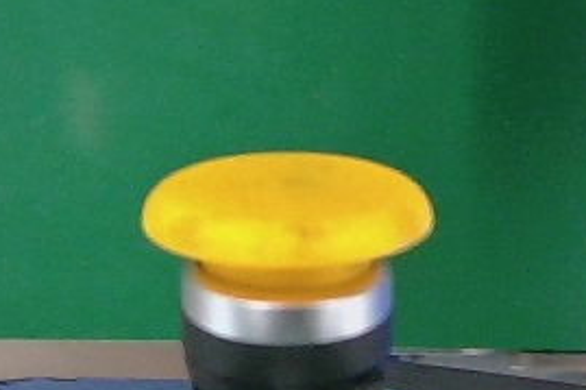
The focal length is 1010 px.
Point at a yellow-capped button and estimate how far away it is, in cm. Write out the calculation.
Position in the image: (293, 225)
Endpoints: (142, 226), (432, 226)
Size in pixels = 432 - 142 = 290 px
Real size ~ 4.5 cm
Depth = focal length * real size / size in pixels = 1010 * 4.5 / 290 = 15.7 cm
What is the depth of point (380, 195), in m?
0.159
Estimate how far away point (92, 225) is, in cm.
28.1
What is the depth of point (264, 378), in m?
0.146
